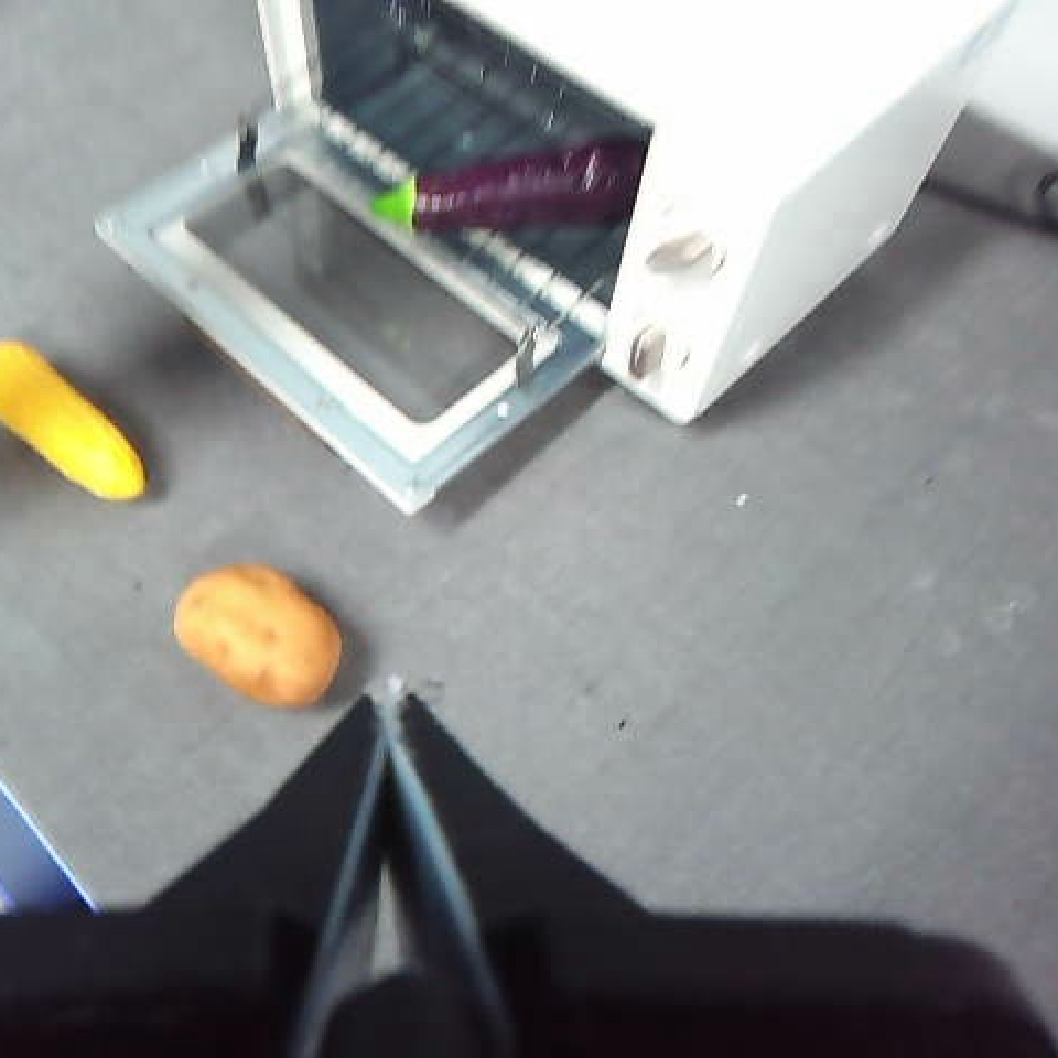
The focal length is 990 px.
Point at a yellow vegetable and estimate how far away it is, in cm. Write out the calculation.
Pixel: (25, 391)
Edge pixels: (35, 450), (84, 399)
Apparent size = √((84 - 35)² + (450 - 399)²) = 71 px
Physical size ≈ 4.1 cm
Depth = focal length · physical size / apparent size = 990 · 4.1 / 71 = 57.2 cm
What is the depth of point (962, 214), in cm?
67.7
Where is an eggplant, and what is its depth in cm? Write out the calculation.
Pixel: (567, 186)
Edge pixels: (505, 158), (516, 225)
Apparent size = √((516 - 505)² + (225 - 158)²) = 68 px
Physical size ≈ 3.6 cm
Depth = focal length · physical size / apparent size = 990 · 3.6 / 68 = 52.4 cm
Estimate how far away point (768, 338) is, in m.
0.577
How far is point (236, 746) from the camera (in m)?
0.525
